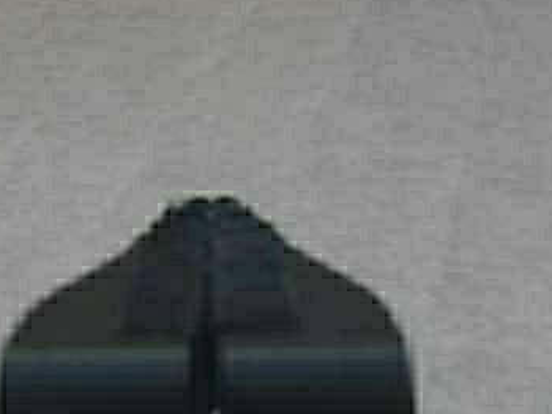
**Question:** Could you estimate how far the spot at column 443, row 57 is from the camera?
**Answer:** 283.0 centimetres

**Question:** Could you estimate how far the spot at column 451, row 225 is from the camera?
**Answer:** 209.6 centimetres

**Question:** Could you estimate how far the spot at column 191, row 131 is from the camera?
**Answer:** 260.3 centimetres

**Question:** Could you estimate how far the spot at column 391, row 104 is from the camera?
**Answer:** 260.6 centimetres

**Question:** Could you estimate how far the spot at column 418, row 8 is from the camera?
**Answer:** 318.1 centimetres

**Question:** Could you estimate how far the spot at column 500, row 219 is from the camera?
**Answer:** 209.7 centimetres

